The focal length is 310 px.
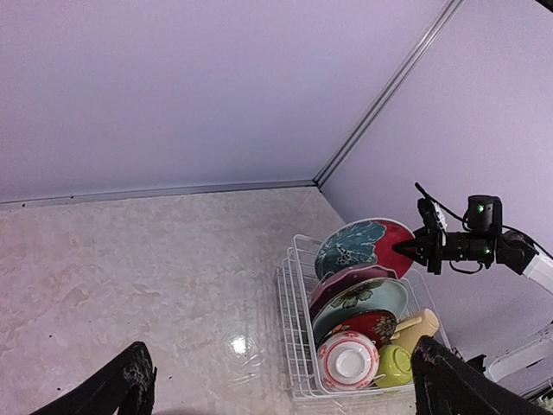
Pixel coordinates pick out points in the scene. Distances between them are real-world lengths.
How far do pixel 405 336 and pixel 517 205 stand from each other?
45.3 cm

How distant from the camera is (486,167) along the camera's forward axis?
0.686m

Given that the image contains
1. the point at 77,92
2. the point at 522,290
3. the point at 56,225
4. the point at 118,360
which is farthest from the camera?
the point at 522,290

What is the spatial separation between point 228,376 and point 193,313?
0.121 m

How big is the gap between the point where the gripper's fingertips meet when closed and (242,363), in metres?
0.424

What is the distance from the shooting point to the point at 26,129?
0.362 metres

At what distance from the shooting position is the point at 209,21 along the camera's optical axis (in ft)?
1.389

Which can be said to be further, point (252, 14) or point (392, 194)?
point (392, 194)

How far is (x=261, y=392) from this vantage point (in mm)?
436

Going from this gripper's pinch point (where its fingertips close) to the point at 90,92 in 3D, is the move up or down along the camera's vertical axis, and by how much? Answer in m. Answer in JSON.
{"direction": "up", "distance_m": 0.235}

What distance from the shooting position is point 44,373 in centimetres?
28.1

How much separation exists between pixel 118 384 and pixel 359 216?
96.9cm

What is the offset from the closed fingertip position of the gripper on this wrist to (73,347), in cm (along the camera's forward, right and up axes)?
(23.9, -29.0, -14.5)

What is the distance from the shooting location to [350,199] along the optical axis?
1.012m

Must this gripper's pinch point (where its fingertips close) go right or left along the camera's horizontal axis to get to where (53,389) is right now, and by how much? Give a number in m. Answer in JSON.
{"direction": "left", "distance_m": 0.297}

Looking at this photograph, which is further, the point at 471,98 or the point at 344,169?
the point at 344,169

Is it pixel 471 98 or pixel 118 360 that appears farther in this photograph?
pixel 471 98

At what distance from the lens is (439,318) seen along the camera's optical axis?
31.07 inches

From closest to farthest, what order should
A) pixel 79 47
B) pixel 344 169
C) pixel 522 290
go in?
pixel 79 47 < pixel 522 290 < pixel 344 169

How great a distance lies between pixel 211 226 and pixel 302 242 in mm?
245

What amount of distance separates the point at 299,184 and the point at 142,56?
2.229ft

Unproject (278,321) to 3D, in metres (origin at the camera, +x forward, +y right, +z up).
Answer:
(0.562, 0.003, -0.218)

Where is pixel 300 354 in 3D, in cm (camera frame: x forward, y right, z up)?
(52.6, 4.3, -27.2)

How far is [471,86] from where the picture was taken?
0.686 metres

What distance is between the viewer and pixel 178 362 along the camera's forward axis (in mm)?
407

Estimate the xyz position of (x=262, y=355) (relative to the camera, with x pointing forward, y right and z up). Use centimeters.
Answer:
(48.8, -2.6, -25.6)

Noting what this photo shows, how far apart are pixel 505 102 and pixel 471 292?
0.534 meters
